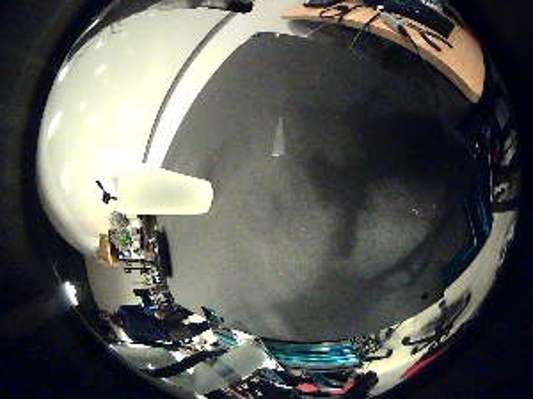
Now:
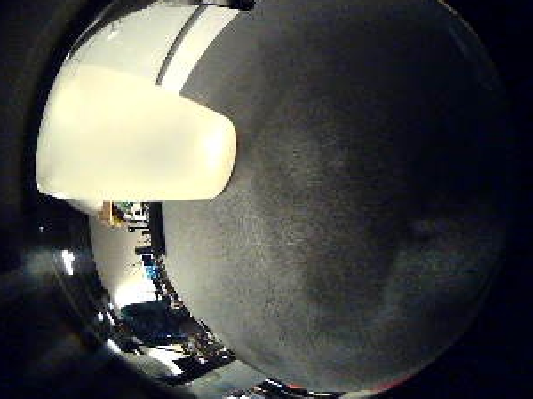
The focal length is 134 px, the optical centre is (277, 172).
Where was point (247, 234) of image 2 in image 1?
[218, 219]
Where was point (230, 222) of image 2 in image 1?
[212, 218]
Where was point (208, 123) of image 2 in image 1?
[202, 184]
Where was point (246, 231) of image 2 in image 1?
[217, 218]
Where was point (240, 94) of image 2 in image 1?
[211, 168]
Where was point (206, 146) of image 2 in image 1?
[202, 192]
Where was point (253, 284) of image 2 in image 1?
[221, 238]
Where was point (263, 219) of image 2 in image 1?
[221, 212]
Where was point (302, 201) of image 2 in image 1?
[228, 204]
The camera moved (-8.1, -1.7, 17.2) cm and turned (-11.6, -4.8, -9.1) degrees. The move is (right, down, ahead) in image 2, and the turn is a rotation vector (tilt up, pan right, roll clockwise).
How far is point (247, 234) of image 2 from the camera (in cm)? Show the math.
In image 1: (218, 219)
Lens distortion: too large to triangulate
Depth: about 8.0 cm
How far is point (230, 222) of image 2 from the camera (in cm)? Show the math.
In image 1: (212, 218)
Lens distortion: too large to triangulate
Depth: about 9.3 cm
